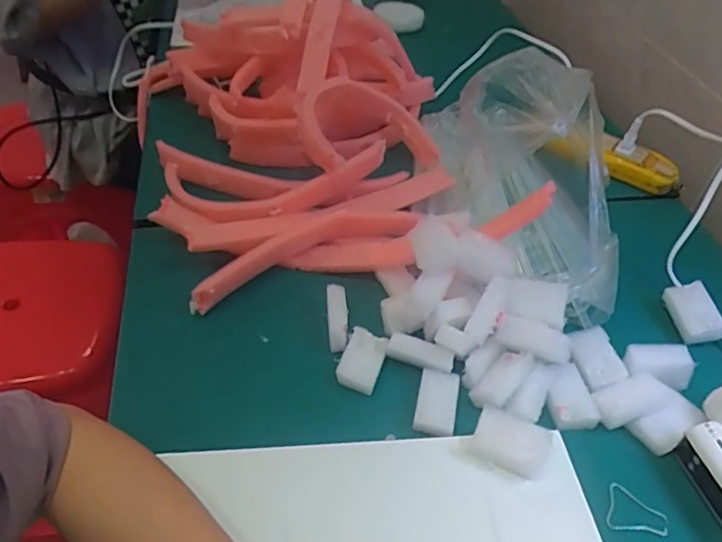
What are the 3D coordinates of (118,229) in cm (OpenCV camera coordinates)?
(-45.1, -7.7, 107.6)

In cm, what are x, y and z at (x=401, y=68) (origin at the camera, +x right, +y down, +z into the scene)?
(5.3, -26.2, 75.0)

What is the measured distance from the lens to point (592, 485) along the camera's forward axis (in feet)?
1.325

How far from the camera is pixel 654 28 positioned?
87.4cm

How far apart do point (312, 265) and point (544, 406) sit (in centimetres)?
23.6

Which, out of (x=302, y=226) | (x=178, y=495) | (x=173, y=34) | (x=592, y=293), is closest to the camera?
(x=178, y=495)

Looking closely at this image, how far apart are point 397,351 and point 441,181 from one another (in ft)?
0.728

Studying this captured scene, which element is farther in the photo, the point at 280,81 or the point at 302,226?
the point at 280,81

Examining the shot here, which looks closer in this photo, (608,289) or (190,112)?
(608,289)

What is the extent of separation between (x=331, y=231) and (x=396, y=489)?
0.244 m

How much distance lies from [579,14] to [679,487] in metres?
0.835

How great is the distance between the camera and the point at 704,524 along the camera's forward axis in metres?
0.388

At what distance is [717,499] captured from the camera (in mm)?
386

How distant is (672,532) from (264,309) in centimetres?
33.7

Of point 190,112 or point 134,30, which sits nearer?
point 190,112

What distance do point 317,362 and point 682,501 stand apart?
0.277 m

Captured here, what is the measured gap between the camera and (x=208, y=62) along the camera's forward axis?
0.687 metres

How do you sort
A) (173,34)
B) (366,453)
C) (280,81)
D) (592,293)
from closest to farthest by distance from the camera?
(366,453)
(592,293)
(280,81)
(173,34)

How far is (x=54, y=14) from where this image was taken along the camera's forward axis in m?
0.864

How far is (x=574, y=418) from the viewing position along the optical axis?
430 millimetres

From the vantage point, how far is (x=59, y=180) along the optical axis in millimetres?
1028

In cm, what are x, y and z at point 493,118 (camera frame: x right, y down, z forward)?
(12.4, -14.3, 54.4)

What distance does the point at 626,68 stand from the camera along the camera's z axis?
91.2cm
